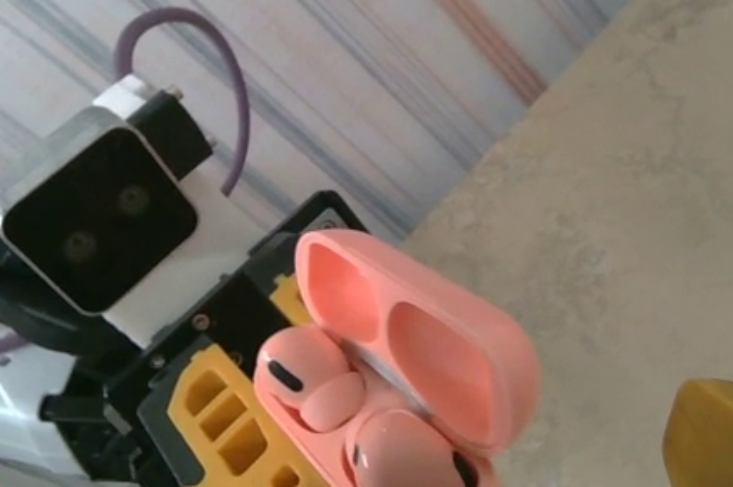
From the wrist camera view, is the pink charging case @ (434, 349) on the gripper's left side? Answer: No
Measure how far the pink earbud @ (403, 461) is from the gripper's fingertips. Report lengths in centimetres. Digits only. Answer: 4.3
If the hand keeps moving straight where it points, how far until the fingertips are level with the pink charging case @ (434, 349) in centimetres? Digits only. Answer: 3.3
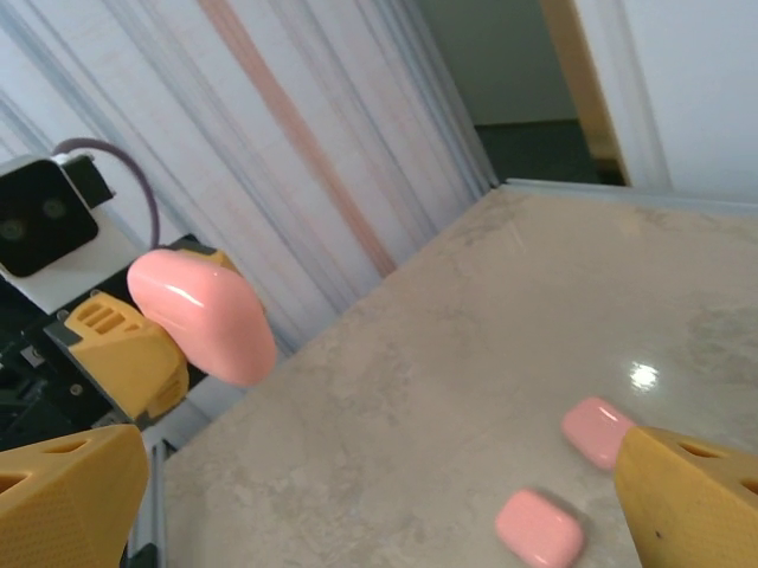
From the wrist camera view, is the pink charging case @ (206, 307) on the gripper's left side? Answer: Yes
If the hand keeps moving straight where it points, how far until the fingertips are level with the pink charging case @ (206, 307) in centimetres? Digits only. Answer: 5.3
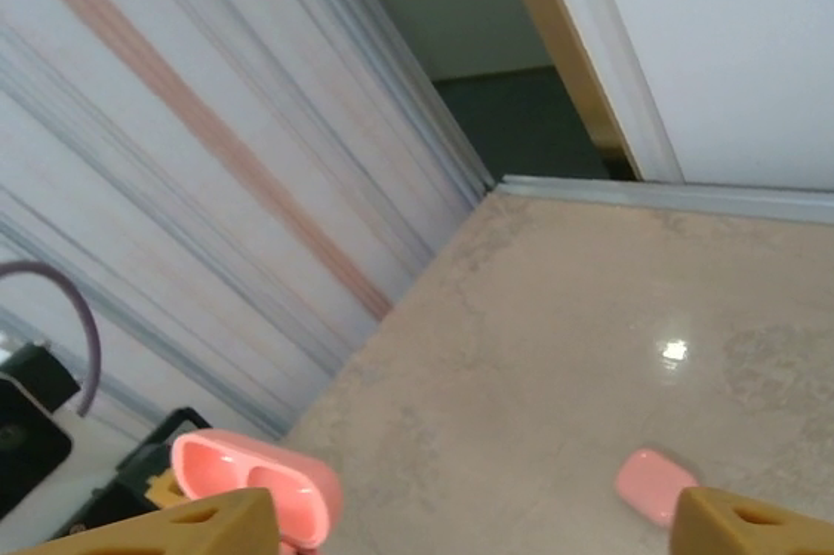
From the wrist camera view, is the pink charging case @ (212, 461) on the gripper's left side? Answer: Yes
If the hand keeps moving straight where it points, how far until the fingertips are level with the pink charging case @ (212, 461) in centimetres? Digits only. Answer: 5.9
